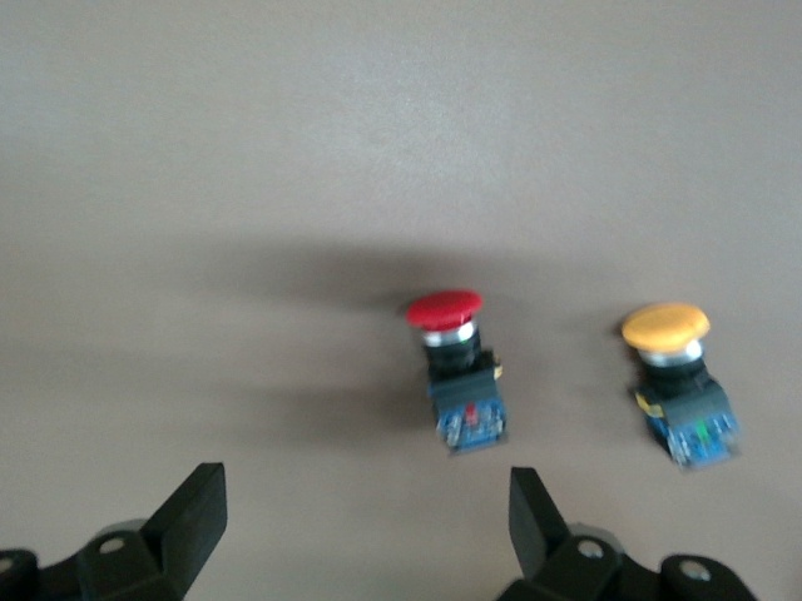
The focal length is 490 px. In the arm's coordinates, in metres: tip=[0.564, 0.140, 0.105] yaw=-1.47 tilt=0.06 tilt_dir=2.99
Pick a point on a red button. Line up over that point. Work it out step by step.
Red button: pixel (441, 312)
Where the gripper would land: (385, 376)
Gap right in the image ≈ 0.029 m
Gap up in the image ≈ 0.041 m
Image right, in the arm's axes = (cos(yaw), sin(yaw)) = (cos(-1.47), sin(-1.47)) = (0.101, -0.995)
Image up, in the arm's axes = (-sin(yaw), cos(yaw)) = (0.995, 0.101)
Move = gap right * image right + gap up * image up = 0.029 * (0.101, -0.995) + 0.041 * (0.995, 0.101) = (0.044, -0.025) m
Goal = tip + move = (0.564, 0.140) + (0.044, -0.025) = (0.608, 0.115) m
Length of the move = sqrt(0.044^2 + (-0.025)^2) = 0.051 m
Already lined up (within 0.02 m)? 0.051 >= 0.02, so no
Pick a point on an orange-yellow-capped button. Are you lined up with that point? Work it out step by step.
Orange-yellow-capped button: pixel (658, 328)
Where the gripper would land: (385, 376)
Gap right in the image ≈ 0.139 m
Gap up in the image ≈ 0.031 m
Image right, in the arm's axes = (cos(yaw), sin(yaw)) = (cos(-1.47), sin(-1.47)) = (0.101, -0.995)
Image up, in the arm's axes = (-sin(yaw), cos(yaw)) = (0.995, 0.101)
Move = gap right * image right + gap up * image up = 0.139 * (0.101, -0.995) + 0.031 * (0.995, 0.101) = (0.045, -0.135) m
Goal = tip + move = (0.564, 0.140) + (0.045, -0.135) = (0.609, 0.005) m
Length of the move = sqrt(0.045^2 + (-0.135)^2) = 0.142 m
Lined up (within 0.02 m)? 0.142 >= 0.02, so no
